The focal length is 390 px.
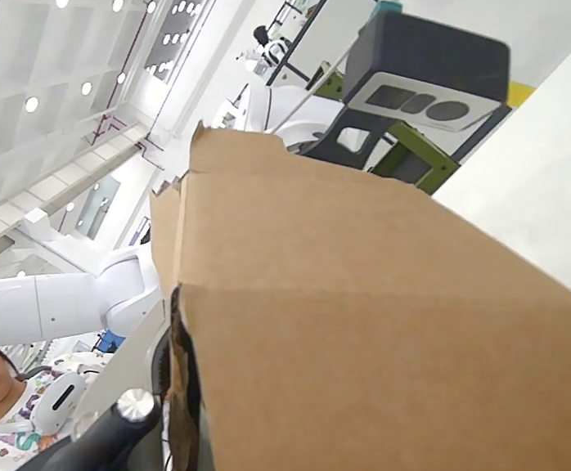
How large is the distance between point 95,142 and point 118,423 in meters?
7.190

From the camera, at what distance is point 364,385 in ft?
0.242

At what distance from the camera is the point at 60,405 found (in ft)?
2.509

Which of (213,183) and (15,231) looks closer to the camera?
(213,183)

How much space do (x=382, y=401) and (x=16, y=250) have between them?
6.099 meters

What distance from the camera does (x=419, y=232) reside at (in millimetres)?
120

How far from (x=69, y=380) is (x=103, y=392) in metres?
0.919

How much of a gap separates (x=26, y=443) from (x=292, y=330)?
940mm

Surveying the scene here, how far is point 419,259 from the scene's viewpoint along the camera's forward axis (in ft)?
0.350

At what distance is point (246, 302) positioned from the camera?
83 mm

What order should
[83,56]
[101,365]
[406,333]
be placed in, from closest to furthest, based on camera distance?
1. [406,333]
2. [101,365]
3. [83,56]

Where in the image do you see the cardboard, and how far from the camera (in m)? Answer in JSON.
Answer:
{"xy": [384, 370], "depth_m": 0.077}

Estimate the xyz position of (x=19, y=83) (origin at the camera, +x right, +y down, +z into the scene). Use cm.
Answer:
(-340.7, -203.4, 470.4)

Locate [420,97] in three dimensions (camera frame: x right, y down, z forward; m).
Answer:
(0.061, -0.063, 0.200)

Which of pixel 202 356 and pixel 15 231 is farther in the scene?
pixel 15 231

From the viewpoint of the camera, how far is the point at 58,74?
17.383 ft

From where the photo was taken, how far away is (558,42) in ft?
4.814

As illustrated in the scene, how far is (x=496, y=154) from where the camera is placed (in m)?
0.486
